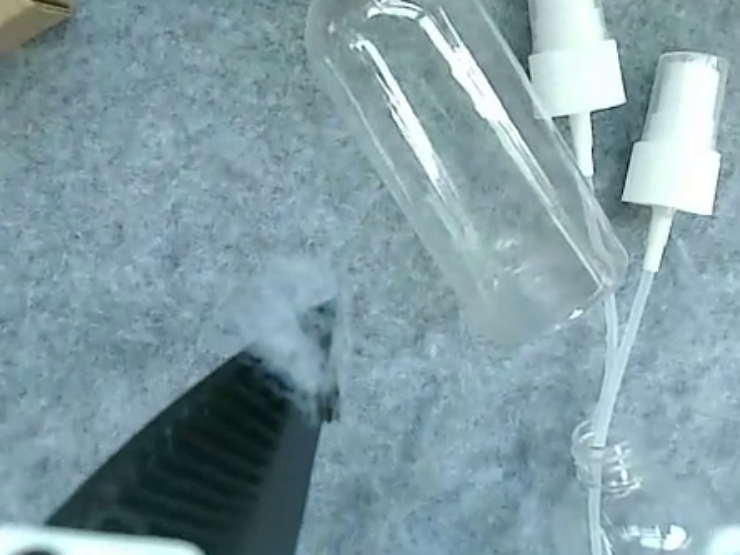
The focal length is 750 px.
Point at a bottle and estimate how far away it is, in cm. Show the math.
Pixel: (452, 139)
Edge pixels: (365, 155), (518, 64)
Size in pixels = sqrt((518 - 365)^2 + (155 - 64)^2) = 178 px
Physical size: about 4.8 cm
Distance = focal length * physical size / size in pixels = 750 * 4.8 / 178 = 20.2 cm
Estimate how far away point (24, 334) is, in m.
0.198
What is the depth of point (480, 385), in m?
0.218
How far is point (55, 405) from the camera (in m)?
0.202
